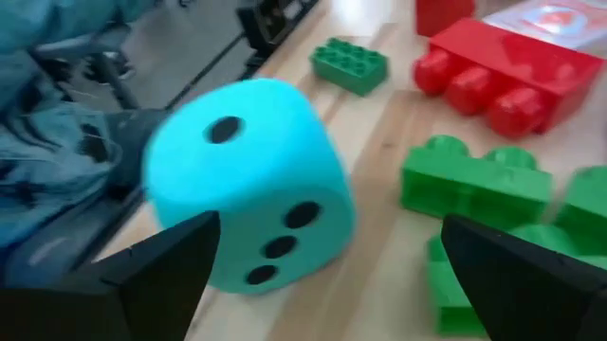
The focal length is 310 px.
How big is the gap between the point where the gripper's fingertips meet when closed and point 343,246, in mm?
58

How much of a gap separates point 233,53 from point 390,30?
2.195 metres

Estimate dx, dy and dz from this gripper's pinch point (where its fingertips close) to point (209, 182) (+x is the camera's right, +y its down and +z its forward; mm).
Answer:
(-46, -14, 6)

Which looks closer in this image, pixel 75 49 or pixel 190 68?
pixel 75 49

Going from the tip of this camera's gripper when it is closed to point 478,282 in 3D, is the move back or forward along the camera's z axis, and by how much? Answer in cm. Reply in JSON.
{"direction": "back", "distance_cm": 2.1}

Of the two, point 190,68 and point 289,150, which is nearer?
point 289,150

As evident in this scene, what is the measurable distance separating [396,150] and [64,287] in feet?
0.624

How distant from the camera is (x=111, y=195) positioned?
679mm

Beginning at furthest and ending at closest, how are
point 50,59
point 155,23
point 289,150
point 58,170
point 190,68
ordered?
point 155,23, point 190,68, point 50,59, point 58,170, point 289,150

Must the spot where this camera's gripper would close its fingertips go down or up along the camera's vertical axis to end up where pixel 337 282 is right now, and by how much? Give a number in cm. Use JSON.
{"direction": "down", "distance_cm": 4.0}

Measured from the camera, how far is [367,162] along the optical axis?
20.8 centimetres

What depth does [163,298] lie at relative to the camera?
0.236 feet

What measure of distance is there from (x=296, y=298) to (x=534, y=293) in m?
0.116

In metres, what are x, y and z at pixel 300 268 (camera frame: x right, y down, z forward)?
(-0.002, 0.050, 0.159)

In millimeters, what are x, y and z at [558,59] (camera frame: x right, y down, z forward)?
(149, -66, 180)

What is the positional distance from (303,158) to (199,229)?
1.79 inches

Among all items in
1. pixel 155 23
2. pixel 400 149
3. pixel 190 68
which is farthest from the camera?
pixel 155 23

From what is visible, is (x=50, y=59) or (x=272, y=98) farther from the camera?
(x=50, y=59)

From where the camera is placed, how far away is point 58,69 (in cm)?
73.8

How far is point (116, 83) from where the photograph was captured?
0.913 metres

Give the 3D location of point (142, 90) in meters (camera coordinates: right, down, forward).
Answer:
(-1.213, -0.607, 2.299)

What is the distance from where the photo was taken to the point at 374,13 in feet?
1.099

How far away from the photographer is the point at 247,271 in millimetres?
143

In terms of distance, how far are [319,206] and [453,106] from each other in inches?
5.51

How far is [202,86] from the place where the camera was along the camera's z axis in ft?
6.896

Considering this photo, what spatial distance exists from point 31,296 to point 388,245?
0.153 meters

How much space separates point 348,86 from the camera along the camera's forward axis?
258mm
